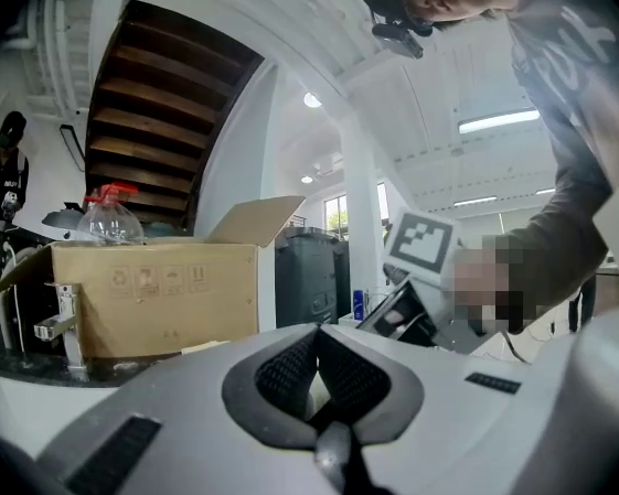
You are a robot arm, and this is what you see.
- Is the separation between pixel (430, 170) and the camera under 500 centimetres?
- yes
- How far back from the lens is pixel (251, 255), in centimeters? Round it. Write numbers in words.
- forty-seven centimetres
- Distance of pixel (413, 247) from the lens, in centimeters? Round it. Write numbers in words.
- fifteen centimetres
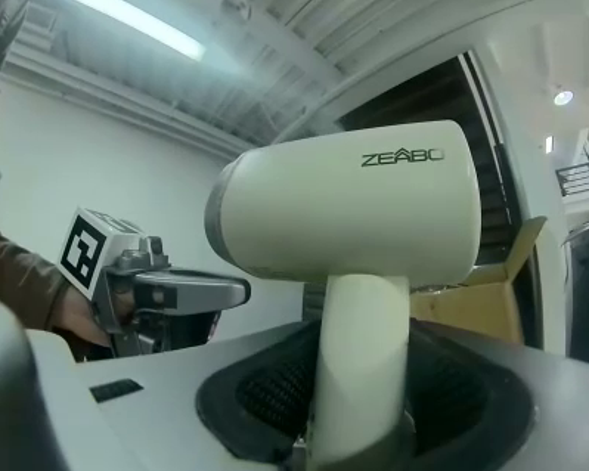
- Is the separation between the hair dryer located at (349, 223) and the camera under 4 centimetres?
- no
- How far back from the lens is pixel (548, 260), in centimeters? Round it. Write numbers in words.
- fifty-five centimetres
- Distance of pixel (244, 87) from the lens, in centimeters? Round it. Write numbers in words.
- two hundred seven centimetres
